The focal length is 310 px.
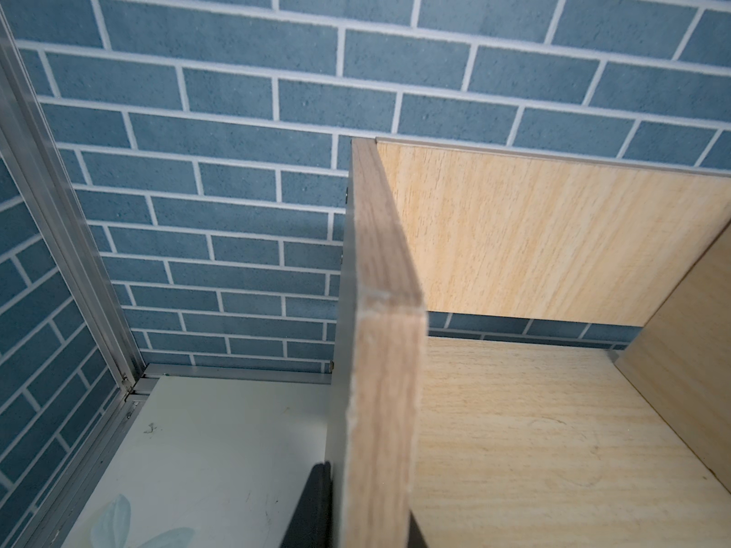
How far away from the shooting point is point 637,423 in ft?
0.564

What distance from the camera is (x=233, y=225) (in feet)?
1.251

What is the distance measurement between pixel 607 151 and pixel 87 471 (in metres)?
0.712

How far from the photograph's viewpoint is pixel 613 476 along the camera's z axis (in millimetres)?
149

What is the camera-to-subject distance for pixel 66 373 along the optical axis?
1.229 ft

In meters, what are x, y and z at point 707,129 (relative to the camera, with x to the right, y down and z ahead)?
(0.356, -0.141, 0.342)

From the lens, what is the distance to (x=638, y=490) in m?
0.144

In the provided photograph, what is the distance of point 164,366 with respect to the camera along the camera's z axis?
0.486m

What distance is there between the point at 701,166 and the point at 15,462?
0.827m

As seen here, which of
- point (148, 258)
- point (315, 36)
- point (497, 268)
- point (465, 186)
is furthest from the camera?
point (148, 258)

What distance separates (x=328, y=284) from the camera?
0.426 m

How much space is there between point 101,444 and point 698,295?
612 millimetres

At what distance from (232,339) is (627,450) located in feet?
1.546

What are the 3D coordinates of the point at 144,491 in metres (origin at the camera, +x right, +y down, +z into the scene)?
(-0.256, 0.235, 0.333)

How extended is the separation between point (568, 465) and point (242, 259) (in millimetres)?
382

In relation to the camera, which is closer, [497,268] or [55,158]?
[497,268]

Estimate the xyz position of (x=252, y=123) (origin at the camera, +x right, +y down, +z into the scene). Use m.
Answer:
(-0.120, -0.148, 0.326)

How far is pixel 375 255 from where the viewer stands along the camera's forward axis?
0.063 m

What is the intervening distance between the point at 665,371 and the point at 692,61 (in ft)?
0.986

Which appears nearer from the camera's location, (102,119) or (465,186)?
(465,186)

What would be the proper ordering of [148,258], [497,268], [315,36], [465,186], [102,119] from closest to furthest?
[465,186] → [497,268] → [315,36] → [102,119] → [148,258]

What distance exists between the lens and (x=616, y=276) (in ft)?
0.597

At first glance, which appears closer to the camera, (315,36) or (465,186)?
(465,186)
